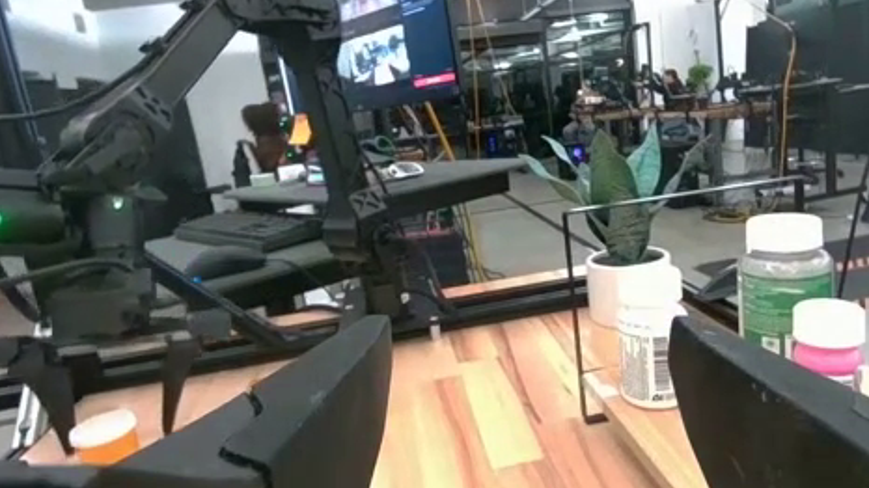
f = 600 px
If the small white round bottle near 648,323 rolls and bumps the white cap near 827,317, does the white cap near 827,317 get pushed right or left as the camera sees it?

right

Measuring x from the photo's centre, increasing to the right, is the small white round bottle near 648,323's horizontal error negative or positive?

positive

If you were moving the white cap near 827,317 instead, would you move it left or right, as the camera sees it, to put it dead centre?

left

